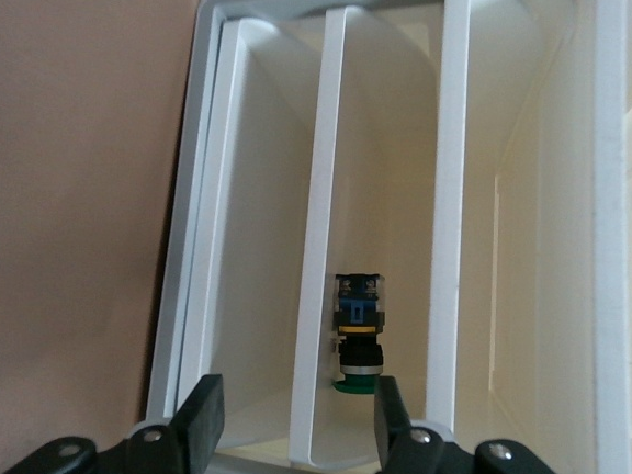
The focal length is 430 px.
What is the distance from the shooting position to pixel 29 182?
0.17 metres

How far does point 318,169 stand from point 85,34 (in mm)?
122

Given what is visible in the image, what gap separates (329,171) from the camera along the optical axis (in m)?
0.23

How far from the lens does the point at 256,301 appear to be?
0.30 meters

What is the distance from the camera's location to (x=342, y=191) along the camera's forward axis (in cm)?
26.2

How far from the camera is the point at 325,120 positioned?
23.7cm

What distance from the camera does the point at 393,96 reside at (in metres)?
0.33

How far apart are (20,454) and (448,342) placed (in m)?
0.18

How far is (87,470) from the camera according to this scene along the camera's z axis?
0.10 m

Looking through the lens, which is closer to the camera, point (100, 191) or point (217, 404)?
point (217, 404)

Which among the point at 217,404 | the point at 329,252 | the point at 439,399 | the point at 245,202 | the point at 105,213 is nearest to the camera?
the point at 217,404

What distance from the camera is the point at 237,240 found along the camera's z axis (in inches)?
10.88

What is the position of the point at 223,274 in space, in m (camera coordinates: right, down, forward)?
(-0.056, 0.023, 0.259)

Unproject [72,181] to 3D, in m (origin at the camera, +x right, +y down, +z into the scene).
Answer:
(-0.104, -0.024, 0.184)

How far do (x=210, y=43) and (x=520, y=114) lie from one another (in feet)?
0.80

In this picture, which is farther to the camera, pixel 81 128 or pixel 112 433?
pixel 112 433

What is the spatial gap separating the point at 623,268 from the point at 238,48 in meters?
0.24

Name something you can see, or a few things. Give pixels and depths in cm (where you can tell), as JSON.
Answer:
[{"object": "smooth white drawer", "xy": [333, 311]}, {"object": "green-capped button", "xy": [359, 336], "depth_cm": 27.3}]
